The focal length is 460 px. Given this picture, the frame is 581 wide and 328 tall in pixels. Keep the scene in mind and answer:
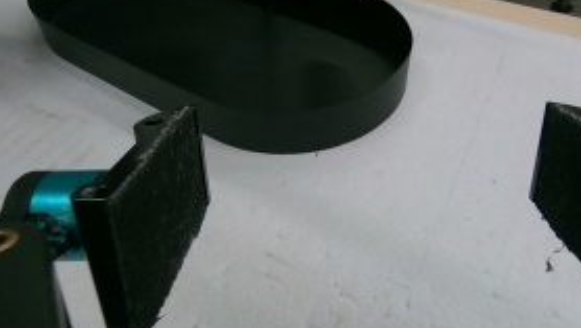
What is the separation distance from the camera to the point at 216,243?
8.50 inches

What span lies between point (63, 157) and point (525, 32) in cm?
32.5

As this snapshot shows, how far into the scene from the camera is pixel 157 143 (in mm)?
89

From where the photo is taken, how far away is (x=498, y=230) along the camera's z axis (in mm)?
207

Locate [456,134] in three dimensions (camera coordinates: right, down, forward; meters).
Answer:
(0.096, -0.017, 0.255)

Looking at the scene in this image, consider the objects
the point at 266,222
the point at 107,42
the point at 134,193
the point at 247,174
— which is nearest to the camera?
the point at 134,193

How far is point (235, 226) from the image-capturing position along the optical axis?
0.221 meters

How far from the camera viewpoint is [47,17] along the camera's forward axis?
1.198 feet

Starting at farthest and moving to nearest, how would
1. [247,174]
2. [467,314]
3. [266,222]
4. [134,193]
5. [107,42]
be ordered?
1. [107,42]
2. [247,174]
3. [266,222]
4. [467,314]
5. [134,193]

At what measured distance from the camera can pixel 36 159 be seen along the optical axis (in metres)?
0.263

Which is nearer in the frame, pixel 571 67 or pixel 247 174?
pixel 247 174

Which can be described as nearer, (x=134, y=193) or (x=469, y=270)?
(x=134, y=193)

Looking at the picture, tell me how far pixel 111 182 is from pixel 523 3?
1.915 metres

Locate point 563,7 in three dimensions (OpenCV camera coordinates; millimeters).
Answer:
(626, -361, 978)

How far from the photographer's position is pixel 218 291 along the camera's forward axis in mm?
198

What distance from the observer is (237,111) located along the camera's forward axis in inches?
9.41

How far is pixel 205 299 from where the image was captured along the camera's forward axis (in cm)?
19.6

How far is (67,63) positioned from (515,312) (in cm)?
31.7

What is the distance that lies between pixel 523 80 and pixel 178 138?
26.4cm

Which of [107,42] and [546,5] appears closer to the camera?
[107,42]

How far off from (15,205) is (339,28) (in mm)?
287

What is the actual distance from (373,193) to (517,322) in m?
0.088

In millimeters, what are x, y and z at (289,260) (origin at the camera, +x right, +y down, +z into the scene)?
(0, 43, 206)
